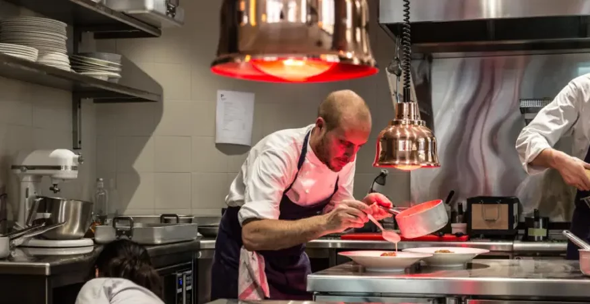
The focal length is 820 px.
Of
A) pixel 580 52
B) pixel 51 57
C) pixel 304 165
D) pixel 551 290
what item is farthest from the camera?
pixel 580 52

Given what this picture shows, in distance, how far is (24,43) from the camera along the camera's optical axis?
3961 mm

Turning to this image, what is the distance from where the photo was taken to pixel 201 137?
542 centimetres

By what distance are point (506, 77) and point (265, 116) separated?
1544 millimetres

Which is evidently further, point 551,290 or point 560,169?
point 560,169

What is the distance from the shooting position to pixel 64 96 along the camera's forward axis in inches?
192

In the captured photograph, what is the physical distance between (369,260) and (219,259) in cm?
72

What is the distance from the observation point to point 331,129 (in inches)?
119

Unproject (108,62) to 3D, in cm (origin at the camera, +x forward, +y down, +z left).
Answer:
(457, -50, 104)

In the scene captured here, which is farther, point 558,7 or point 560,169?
point 558,7

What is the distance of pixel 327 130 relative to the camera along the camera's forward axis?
3053mm

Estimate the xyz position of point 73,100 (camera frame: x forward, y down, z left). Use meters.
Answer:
(4.98, -0.31, 1.34)

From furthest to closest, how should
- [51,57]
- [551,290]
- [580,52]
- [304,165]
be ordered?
[580,52] > [51,57] > [304,165] > [551,290]

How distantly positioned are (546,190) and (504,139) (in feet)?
1.31

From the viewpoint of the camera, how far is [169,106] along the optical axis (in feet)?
17.8

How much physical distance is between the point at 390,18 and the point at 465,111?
991 mm

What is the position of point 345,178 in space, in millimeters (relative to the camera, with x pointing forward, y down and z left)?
(3430, 110, -209)

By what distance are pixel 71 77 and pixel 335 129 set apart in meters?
1.74

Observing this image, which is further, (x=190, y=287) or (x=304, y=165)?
(x=190, y=287)

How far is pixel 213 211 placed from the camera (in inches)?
213

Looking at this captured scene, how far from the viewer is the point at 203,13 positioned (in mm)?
5402

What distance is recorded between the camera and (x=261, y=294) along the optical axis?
10.5 ft

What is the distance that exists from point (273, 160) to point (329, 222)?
39cm
